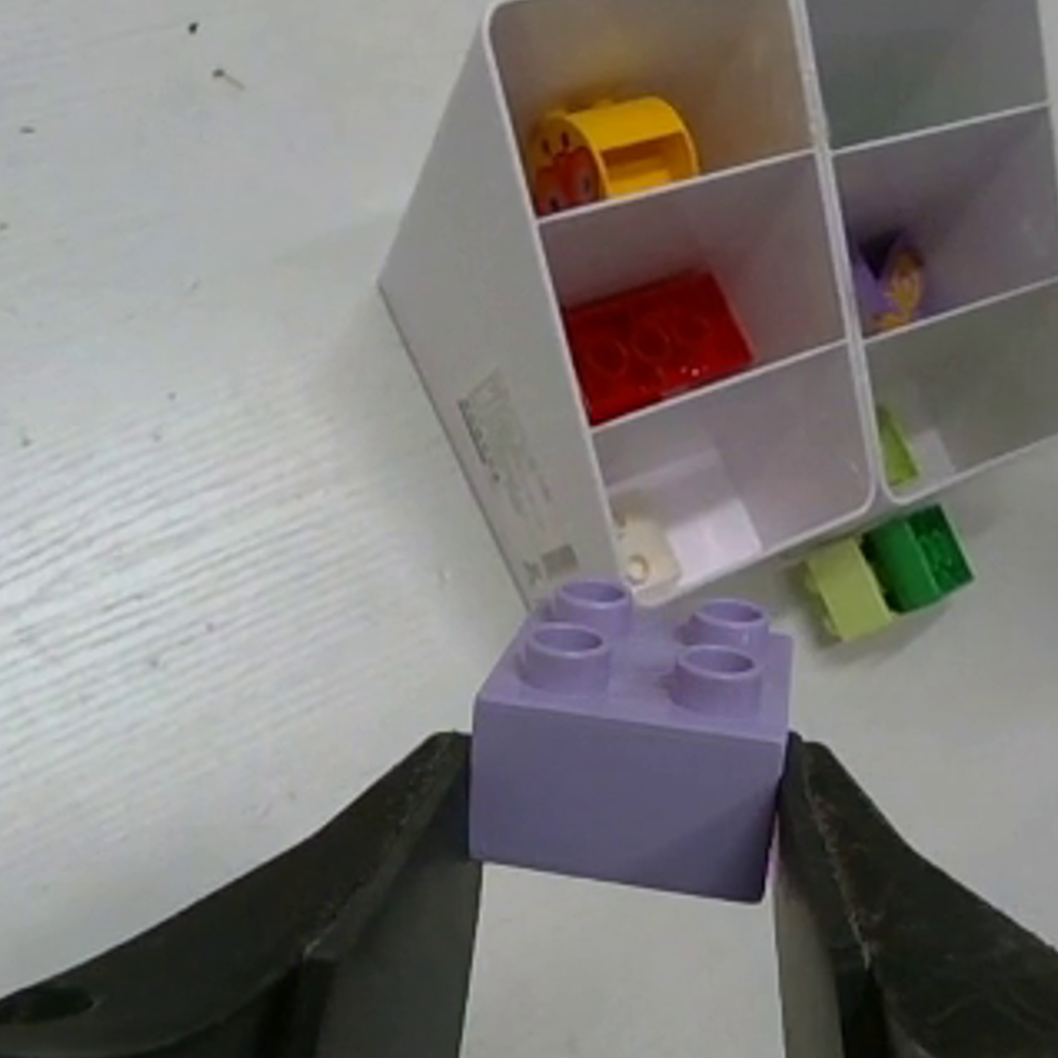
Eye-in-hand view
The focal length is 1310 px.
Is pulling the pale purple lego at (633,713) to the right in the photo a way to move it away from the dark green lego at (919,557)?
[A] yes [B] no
B

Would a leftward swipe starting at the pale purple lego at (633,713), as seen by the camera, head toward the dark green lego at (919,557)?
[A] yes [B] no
B

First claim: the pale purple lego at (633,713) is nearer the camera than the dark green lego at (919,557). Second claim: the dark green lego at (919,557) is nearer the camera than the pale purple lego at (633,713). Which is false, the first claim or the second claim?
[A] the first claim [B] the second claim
B

